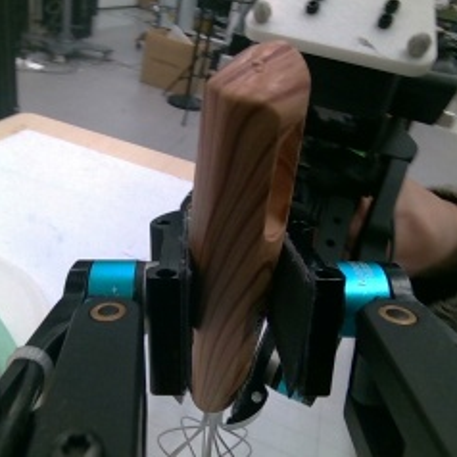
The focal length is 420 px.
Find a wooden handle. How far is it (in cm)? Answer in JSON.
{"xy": [258, 93], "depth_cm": 6.7}
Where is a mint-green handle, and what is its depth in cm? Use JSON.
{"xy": [0, 346], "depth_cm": 28.1}
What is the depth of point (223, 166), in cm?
7.4
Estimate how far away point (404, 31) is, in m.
0.124
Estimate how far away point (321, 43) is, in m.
0.127
